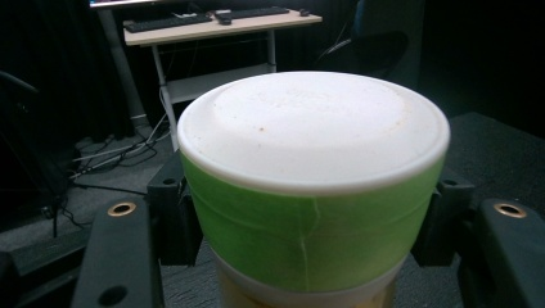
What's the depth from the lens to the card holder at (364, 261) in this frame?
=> Card holder not visible.
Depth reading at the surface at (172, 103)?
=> 1.55m.
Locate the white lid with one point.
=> (312, 126)
